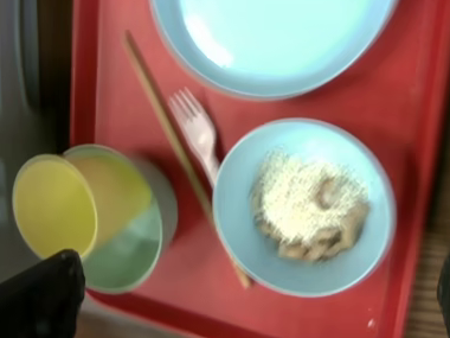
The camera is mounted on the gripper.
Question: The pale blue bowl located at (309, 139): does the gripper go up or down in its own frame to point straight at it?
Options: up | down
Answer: down

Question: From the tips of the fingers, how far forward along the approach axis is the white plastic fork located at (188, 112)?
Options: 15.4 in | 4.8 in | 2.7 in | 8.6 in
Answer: 8.6 in

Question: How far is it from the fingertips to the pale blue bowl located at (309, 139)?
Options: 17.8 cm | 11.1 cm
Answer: 17.8 cm

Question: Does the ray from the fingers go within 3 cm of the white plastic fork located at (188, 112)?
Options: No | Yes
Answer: No

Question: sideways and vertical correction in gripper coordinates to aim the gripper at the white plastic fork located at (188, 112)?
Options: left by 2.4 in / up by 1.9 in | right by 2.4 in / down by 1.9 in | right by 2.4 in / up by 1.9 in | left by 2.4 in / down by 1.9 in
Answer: left by 2.4 in / down by 1.9 in

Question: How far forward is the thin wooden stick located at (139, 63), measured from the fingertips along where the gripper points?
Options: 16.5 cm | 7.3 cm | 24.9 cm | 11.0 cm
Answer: 24.9 cm

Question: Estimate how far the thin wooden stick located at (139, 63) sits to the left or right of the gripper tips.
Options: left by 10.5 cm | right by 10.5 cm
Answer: left by 10.5 cm

